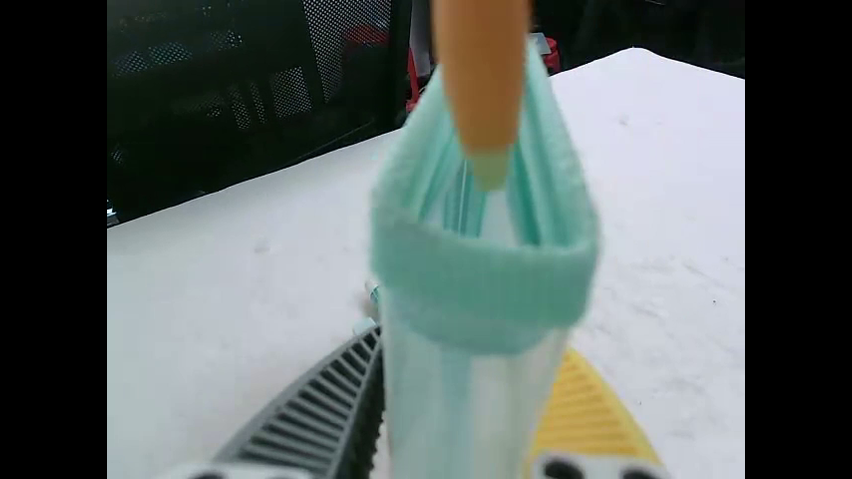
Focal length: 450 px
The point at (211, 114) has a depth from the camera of 57.3 centimeters.
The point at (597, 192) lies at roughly 43.0 centimeters from the camera.
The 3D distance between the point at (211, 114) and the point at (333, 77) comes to 17.4 centimeters.
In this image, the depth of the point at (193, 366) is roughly 30.7 centimeters.
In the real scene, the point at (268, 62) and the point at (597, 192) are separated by 43.4 centimeters, point to point.
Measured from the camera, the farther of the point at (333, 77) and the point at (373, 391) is the point at (333, 77).
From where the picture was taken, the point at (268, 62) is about 57.8 centimeters away.
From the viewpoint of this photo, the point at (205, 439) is 26.7 centimeters away.
